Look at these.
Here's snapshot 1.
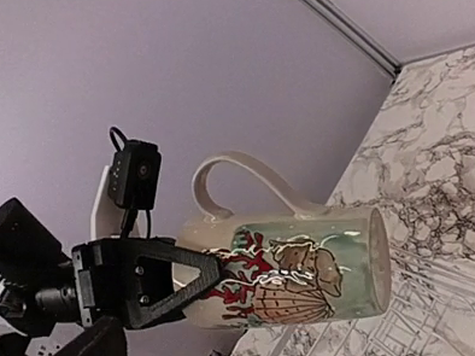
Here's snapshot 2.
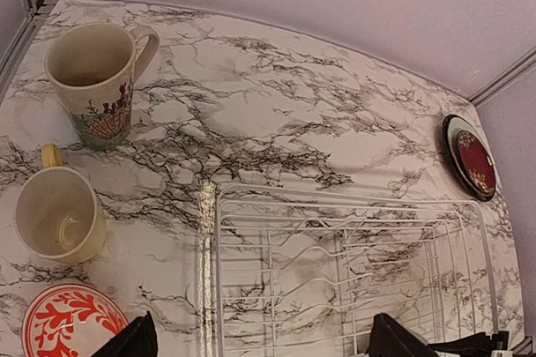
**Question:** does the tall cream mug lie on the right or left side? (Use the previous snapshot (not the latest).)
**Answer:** right

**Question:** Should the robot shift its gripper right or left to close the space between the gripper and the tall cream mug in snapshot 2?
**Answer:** left

